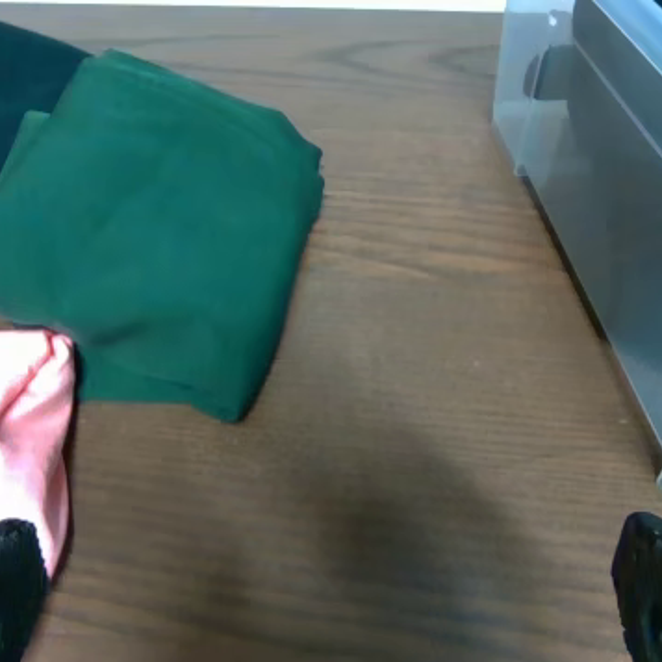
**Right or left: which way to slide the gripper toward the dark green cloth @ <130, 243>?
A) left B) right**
A) left

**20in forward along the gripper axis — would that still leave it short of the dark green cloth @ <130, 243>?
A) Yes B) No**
B) No

